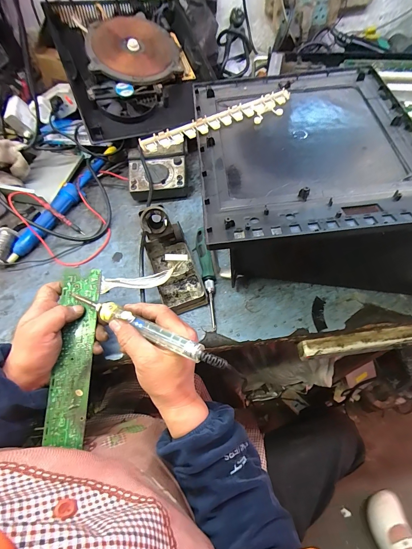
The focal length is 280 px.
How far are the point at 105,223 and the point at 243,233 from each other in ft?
1.19

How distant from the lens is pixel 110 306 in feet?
1.18

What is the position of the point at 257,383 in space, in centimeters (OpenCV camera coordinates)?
(21.6, 45.7, 110.9)

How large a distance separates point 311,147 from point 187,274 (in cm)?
25.9

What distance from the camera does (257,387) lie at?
1105 mm

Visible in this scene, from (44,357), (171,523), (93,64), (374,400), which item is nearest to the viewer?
(171,523)

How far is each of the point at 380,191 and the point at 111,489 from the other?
426 millimetres

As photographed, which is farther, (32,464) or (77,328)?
(77,328)

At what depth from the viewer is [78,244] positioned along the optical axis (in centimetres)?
54.4

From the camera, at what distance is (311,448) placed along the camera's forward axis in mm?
522

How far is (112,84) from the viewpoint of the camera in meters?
0.58

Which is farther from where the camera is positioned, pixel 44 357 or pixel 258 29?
pixel 258 29

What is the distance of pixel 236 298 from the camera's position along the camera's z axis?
441 millimetres

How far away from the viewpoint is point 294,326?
0.40 meters

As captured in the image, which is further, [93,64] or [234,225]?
[93,64]

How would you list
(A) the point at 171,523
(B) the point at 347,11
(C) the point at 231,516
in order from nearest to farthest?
1. (A) the point at 171,523
2. (C) the point at 231,516
3. (B) the point at 347,11

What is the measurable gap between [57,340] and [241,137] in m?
0.38

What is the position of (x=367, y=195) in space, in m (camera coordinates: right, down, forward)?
(0.193, -0.092, 0.330)

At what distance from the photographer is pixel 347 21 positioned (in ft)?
2.52

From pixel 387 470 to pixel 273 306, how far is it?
98.7 centimetres

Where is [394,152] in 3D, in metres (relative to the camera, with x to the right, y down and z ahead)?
(0.250, -0.159, 0.369)

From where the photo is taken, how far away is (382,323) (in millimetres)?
397

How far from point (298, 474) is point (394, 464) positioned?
0.73 m
